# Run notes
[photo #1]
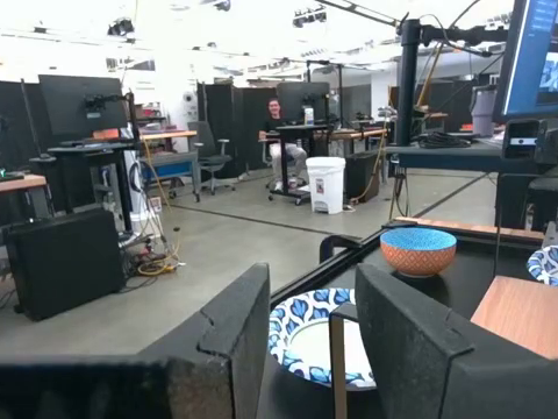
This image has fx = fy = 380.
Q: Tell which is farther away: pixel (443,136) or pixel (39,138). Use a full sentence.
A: Seen from the camera, of pixel (443,136) and pixel (39,138) the further one is pixel (39,138).
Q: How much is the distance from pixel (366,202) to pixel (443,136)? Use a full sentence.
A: From pixel (366,202) to pixel (443,136) it is 11 ft.
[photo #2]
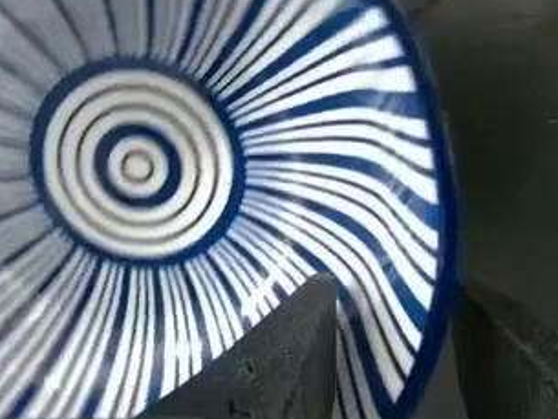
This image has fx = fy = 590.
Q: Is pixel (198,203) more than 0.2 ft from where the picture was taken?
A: yes
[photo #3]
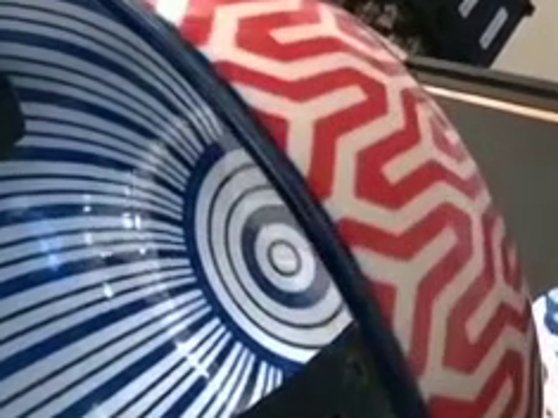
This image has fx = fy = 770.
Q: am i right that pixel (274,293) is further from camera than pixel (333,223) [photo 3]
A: yes
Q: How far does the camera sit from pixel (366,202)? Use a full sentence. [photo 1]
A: The camera depth at pixel (366,202) is 15 ft.
